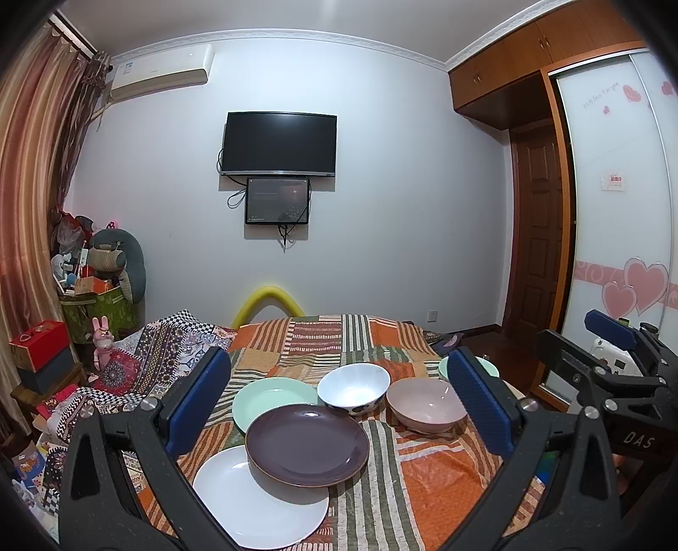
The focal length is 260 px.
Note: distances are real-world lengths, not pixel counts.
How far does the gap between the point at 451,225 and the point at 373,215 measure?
67.9cm

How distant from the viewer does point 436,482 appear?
0.27 meters

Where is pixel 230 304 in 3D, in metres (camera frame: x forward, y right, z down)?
(1.591, -0.716, 0.200)

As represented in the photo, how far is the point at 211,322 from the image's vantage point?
1.57m

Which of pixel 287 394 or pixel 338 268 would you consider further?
pixel 338 268

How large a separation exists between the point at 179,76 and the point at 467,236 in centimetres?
254.1

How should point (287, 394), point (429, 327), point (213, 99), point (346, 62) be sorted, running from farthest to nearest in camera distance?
point (429, 327) → point (346, 62) → point (213, 99) → point (287, 394)

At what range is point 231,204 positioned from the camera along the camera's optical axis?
4.908ft

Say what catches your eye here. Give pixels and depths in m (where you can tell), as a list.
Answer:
- patterned blanket (144, 364): 0.701 m
- mint bowl (486, 367)
- white plate (259, 501)
- cluttered green bin (100, 305)
- mint plate (270, 398): 0.481 m
- white bowl (354, 388): 0.511 m

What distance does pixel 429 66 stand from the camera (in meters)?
1.64

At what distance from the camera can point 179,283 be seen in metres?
1.48

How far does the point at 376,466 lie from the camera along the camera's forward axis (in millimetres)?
309

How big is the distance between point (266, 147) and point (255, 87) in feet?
1.70

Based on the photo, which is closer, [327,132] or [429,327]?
[327,132]

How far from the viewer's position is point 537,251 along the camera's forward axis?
1.74m

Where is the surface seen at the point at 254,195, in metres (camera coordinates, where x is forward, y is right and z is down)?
(1.450, -0.513, -0.471)

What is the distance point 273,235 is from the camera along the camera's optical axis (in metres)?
1.60

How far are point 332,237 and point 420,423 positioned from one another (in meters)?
1.44
